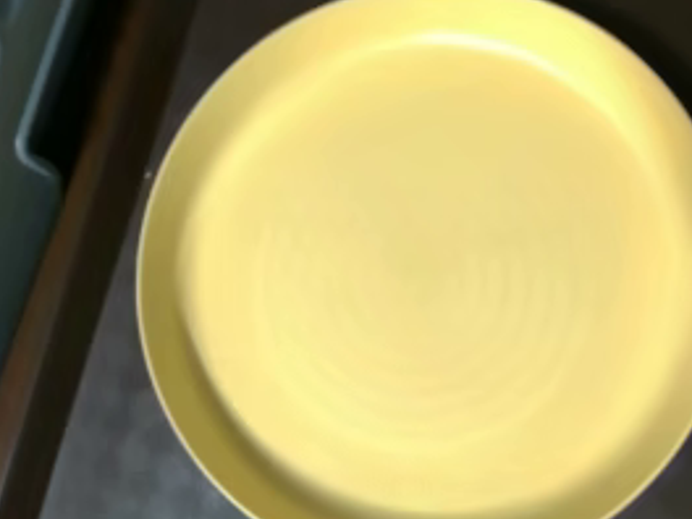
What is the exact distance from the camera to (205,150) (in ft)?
0.97

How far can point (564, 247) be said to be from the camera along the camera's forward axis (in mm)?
273

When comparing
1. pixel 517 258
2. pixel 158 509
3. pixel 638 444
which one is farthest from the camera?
pixel 158 509

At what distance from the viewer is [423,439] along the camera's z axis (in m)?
0.28

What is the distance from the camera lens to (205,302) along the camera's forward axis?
30.0 centimetres

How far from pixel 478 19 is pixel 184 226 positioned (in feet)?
0.39

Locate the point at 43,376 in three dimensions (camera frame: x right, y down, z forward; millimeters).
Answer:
(-117, 45, 317)

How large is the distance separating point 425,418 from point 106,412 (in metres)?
0.12

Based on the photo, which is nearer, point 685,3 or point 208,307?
point 685,3

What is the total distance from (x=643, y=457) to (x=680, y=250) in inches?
2.42

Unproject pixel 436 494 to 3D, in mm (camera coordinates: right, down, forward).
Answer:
(29, 76, 274)

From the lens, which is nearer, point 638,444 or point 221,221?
point 638,444

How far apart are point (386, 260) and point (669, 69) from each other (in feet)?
0.34

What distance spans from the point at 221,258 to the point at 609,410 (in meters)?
0.14

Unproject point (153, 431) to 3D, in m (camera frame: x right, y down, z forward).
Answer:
(-0.070, 0.063, 0.303)

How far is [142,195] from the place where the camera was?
0.31 meters

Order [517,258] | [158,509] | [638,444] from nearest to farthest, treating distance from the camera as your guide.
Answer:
1. [638,444]
2. [517,258]
3. [158,509]

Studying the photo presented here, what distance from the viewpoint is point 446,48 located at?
0.28 metres

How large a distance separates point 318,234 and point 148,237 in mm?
59

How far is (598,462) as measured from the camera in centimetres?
26.2

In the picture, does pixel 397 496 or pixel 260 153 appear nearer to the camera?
pixel 397 496

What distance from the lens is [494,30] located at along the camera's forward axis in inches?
10.97

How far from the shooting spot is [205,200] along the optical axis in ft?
0.98
